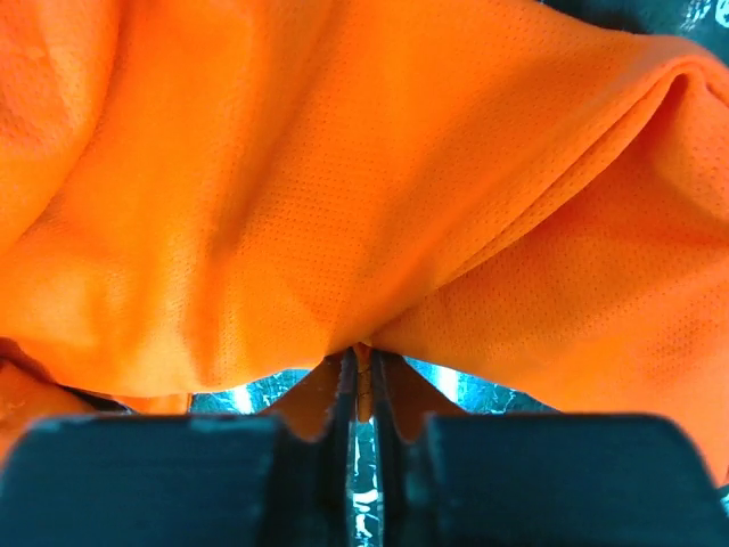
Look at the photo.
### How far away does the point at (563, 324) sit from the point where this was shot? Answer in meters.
I'd estimate 0.105 m.

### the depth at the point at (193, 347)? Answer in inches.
It's roughly 4.9 in from the lens.

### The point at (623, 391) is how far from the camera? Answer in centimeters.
Estimated at 11.8 cm.

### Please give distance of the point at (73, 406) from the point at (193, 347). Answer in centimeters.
Roughly 6.5 cm in a straight line.

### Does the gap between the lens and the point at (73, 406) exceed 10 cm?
Yep

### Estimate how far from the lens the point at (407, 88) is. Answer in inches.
Close to 3.8 in.

